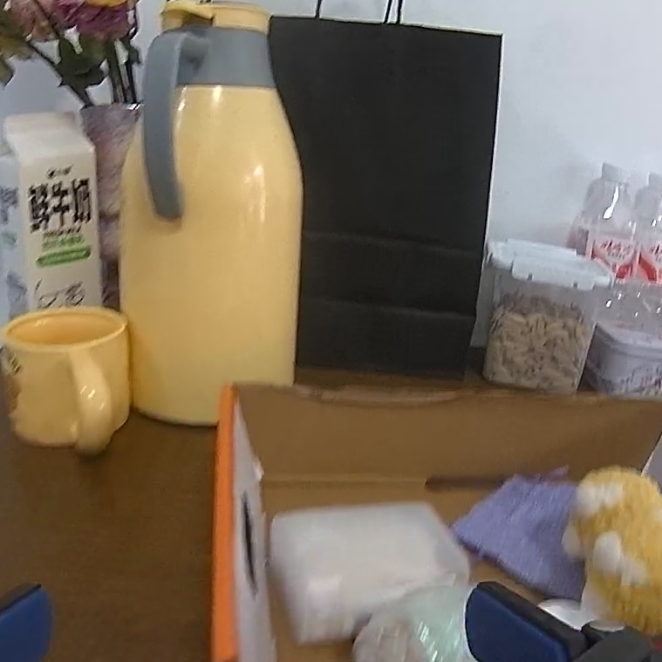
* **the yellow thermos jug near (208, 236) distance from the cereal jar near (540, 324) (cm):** 32
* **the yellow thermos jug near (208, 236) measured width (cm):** 13
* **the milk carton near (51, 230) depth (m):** 0.52
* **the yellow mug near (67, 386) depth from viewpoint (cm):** 43
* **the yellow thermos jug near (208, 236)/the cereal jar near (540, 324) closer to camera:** yellow thermos jug
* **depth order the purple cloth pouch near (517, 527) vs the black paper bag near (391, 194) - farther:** black paper bag
